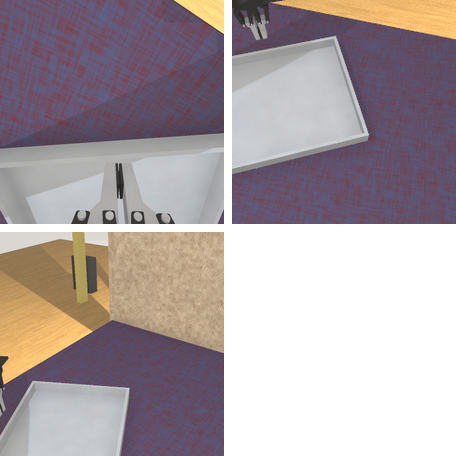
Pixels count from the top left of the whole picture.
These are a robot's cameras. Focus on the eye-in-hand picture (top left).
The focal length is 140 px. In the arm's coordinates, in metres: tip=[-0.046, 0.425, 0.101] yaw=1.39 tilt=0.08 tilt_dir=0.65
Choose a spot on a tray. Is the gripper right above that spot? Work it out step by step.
Tray: pixel (80, 184)
Spot straight below the gripper: (113, 134)
Offset right in the picture: about -0.045 m
Offset up in the picture: about -0.083 m
Picture right, in the arm's axes = (cos(yaw), sin(yaw)) = (cos(1.39), sin(1.39)) = (0.180, 0.984)
Picture up, in the arm's axes = (-sin(yaw), cos(yaw)) = (-0.984, 0.180)
Move = offset right * picture right + offset up * picture up = -0.045 * (0.180, 0.984) + (-0.083) * (-0.984, 0.180) = (0.074, -0.059) m
New position = tip + move = (-0.046, 0.425) + (0.074, -0.059) = (0.028, 0.366) m
Length of the move = sqrt(0.074^2 + (-0.059)^2) = 0.095 m
Lined up (within 0.02 m)? 0.095 >= 0.02, so no
